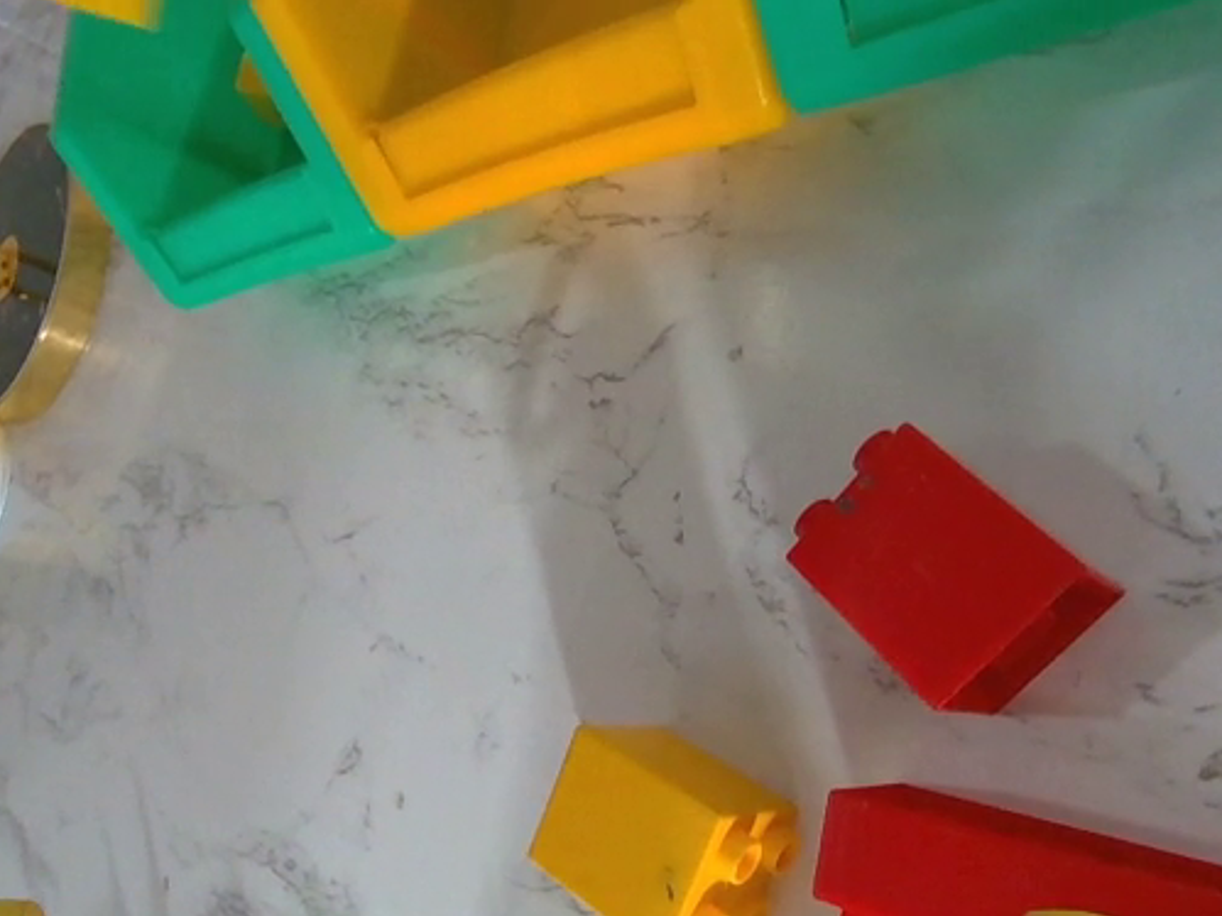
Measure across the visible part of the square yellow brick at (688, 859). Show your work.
Physical span: about 5.0 cm
Opposite edges: (558, 783), (770, 907)
Span in the image = sqrt((770 - 558)^2 + (907 - 783)^2) = 246 px
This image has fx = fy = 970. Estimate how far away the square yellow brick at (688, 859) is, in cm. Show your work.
Distance from the camera = focal length * physical span / span in the image = 970 * 5.0 / 246 = 19.7 cm
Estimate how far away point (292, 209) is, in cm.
28.2
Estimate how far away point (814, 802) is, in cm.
19.8
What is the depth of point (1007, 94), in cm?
18.9
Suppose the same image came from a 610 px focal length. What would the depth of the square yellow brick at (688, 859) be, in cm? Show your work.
Distance from the camera = focal length * physical span / span in the image = 610 * 5.0 / 246 = 12.4 cm
